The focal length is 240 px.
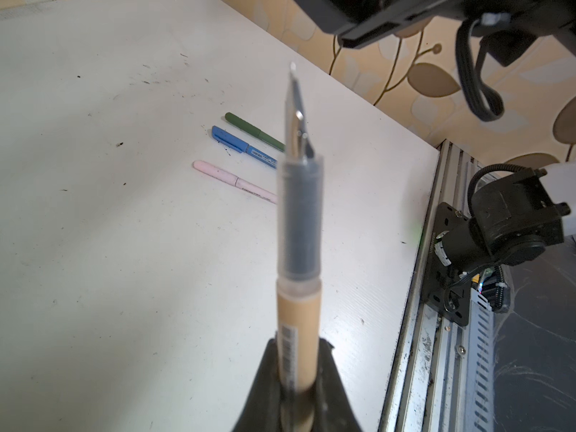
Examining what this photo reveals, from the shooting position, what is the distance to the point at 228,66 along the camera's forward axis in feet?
1.495

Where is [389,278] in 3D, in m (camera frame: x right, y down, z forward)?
(0.143, 0.081, 0.331)

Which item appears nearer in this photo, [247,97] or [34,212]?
[34,212]

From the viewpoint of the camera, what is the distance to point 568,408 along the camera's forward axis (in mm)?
305

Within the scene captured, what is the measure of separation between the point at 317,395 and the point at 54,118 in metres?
0.415

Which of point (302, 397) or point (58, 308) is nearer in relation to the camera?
point (302, 397)

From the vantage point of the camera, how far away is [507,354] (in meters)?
0.319

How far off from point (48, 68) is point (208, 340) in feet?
1.327

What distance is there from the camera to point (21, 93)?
1.033 feet

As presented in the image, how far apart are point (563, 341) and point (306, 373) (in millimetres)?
535

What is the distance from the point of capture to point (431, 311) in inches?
12.73

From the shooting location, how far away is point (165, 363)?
22.4 centimetres

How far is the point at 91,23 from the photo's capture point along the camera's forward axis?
1.347 feet

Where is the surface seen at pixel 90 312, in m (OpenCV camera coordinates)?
(-0.178, 0.082, 0.227)

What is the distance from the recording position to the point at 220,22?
1.708ft

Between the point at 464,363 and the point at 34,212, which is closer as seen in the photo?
the point at 34,212

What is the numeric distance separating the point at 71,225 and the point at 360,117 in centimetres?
49.1

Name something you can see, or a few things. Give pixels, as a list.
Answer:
- tan pen (298,310)
